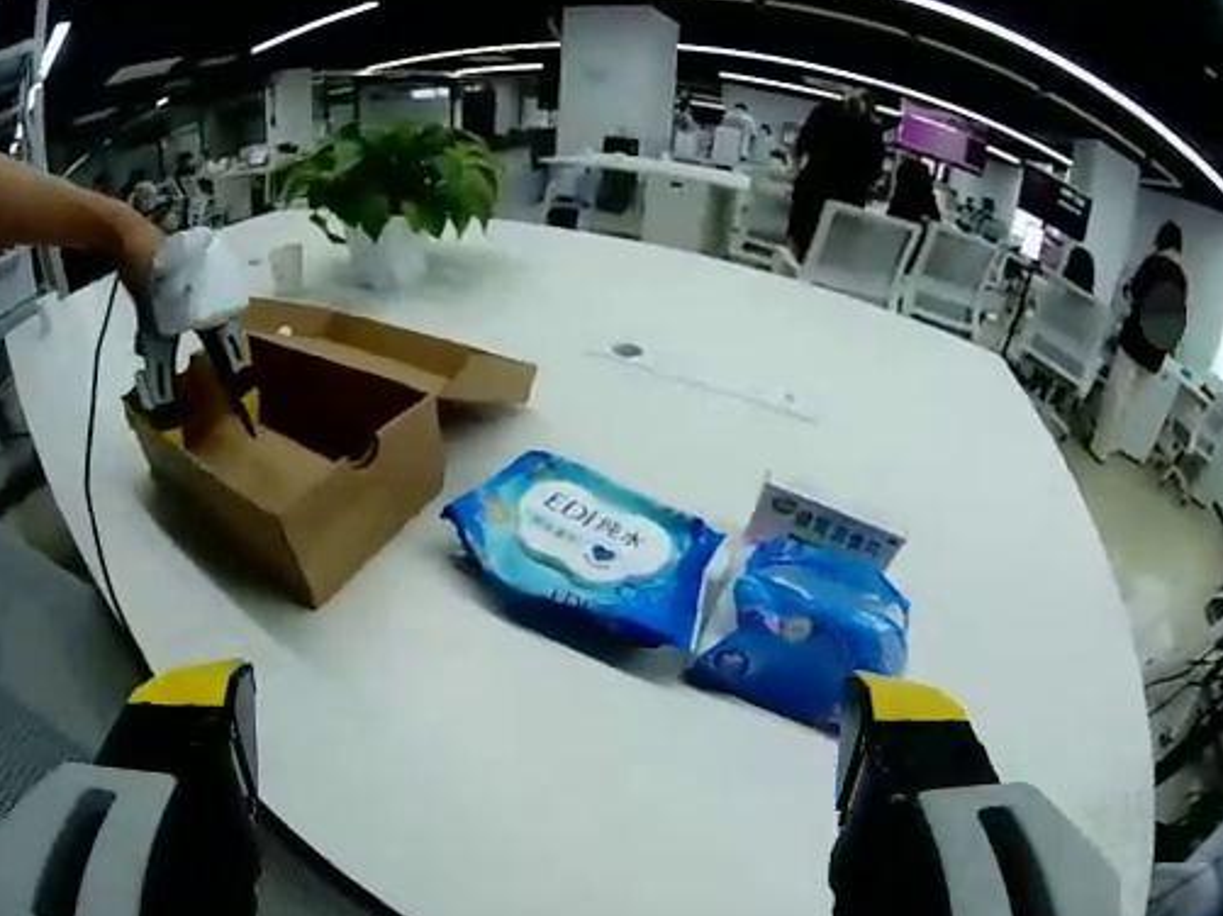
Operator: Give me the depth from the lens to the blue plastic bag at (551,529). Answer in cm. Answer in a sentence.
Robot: That's 33.7cm.
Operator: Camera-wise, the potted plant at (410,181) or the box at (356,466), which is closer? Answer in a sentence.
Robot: The box is closer to the camera.
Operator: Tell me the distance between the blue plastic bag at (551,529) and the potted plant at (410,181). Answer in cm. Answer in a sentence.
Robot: That's roughly 63.0cm.
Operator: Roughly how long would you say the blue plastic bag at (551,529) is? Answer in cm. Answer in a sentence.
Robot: It's about 17.0cm long.
